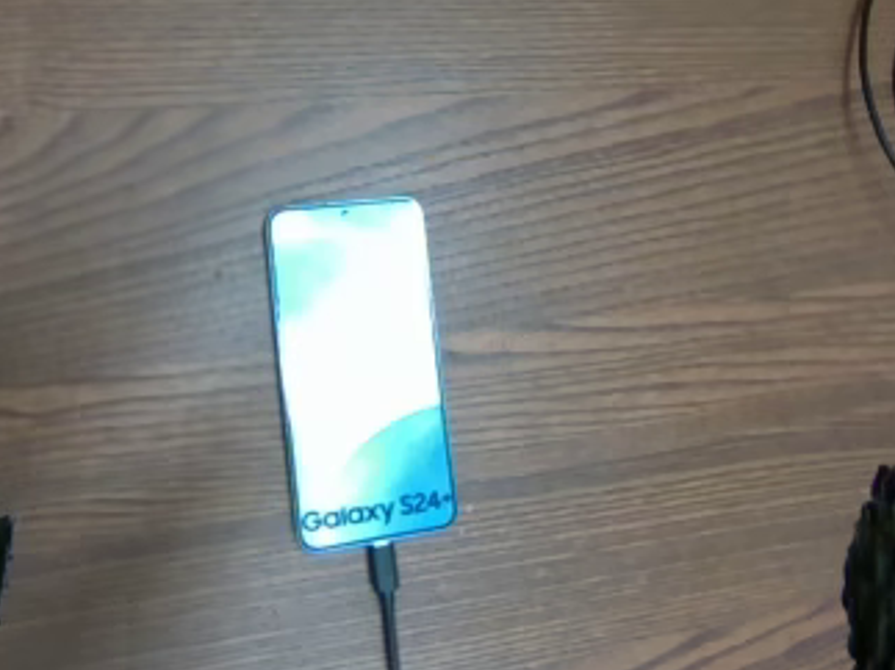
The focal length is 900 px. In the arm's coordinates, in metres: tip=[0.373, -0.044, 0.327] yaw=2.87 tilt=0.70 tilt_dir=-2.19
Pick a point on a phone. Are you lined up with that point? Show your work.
Phone: at (353, 292)
Where the gripper would land if it went straight down: (233, 419)
Offset right in the image ≈ 0.052 m
Offset up in the image ≈ 0.060 m
Image right, in the arm's axes = (cos(yaw), sin(yaw)) = (cos(2.87), sin(2.87)) = (-0.963, 0.268)
Image up, in the arm's axes = (-sin(yaw), cos(yaw)) = (-0.268, -0.963)
Move = offset right * image right + offset up * image up = 0.052 * (-0.963, 0.268) + 0.060 * (-0.268, -0.963) = (-0.066, -0.044) m
Goal = tip + move = (0.373, -0.044) + (-0.066, -0.044) = (0.307, -0.088) m
Length of the move = sqrt((-0.066)^2 + (-0.044)^2) = 0.079 m
Lined up (within 0.02 m)? 0.079 >= 0.02, so no
